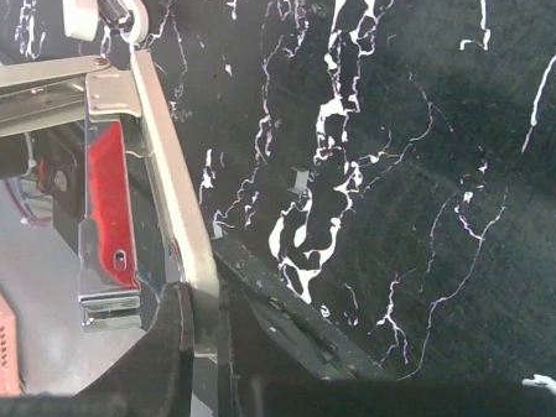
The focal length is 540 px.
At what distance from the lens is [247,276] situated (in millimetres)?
352

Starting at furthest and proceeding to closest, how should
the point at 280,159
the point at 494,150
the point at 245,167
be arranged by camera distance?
1. the point at 245,167
2. the point at 280,159
3. the point at 494,150

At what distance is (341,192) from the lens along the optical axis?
0.867 ft

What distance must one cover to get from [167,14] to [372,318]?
0.21 meters

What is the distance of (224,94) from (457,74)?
136mm

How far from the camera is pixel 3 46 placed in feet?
1.72

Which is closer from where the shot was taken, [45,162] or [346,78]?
[346,78]

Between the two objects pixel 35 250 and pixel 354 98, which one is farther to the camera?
pixel 35 250

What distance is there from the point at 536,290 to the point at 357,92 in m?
0.11

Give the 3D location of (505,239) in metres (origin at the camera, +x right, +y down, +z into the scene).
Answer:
(0.086, 0.012, 0.214)

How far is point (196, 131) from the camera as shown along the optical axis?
1.085 ft

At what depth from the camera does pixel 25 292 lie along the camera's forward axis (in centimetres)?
67.9

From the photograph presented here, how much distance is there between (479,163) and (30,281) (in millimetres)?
594

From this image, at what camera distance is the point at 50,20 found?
0.43 metres

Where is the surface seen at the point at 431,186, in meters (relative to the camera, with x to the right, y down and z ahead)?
(0.063, -0.009, 0.230)

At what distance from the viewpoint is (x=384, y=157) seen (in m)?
0.24

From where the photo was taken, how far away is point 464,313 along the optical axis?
0.23 m

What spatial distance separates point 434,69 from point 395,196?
0.06m

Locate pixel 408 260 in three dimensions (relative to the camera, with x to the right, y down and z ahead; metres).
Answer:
(0.057, 0.023, 0.248)

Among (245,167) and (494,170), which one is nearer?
(494,170)

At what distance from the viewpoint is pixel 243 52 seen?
0.29m

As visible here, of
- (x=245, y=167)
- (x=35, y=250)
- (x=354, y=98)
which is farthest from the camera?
(x=35, y=250)

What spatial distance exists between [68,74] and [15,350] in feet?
2.26
